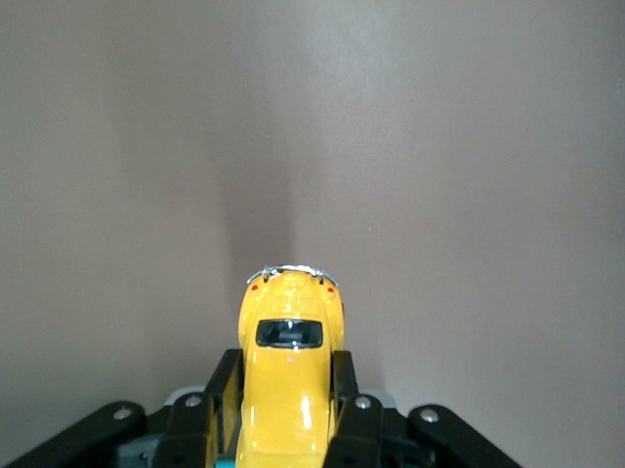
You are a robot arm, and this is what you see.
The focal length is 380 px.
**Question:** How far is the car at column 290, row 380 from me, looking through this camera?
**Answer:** 146 mm.

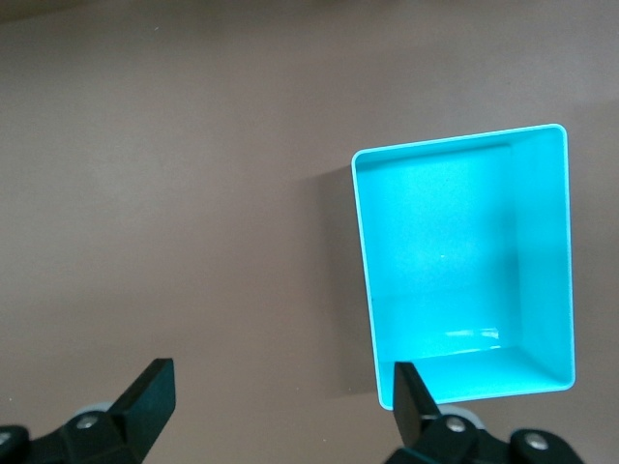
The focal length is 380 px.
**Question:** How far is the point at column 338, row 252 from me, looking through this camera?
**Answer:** 544 mm.

